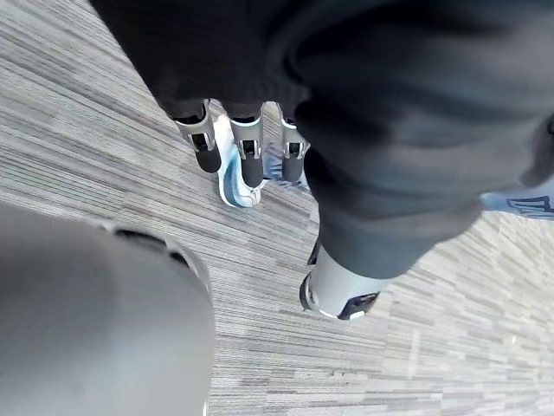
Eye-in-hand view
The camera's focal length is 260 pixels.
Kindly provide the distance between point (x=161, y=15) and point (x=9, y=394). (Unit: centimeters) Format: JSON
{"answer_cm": 8.8}
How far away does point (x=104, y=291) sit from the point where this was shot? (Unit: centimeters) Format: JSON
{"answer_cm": 7.4}
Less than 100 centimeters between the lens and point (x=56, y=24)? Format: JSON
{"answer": true}
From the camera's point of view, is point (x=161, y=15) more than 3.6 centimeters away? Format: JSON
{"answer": true}
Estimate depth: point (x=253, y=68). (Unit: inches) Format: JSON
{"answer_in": 2.8}
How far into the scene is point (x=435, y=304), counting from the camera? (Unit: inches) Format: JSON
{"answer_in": 44.5}
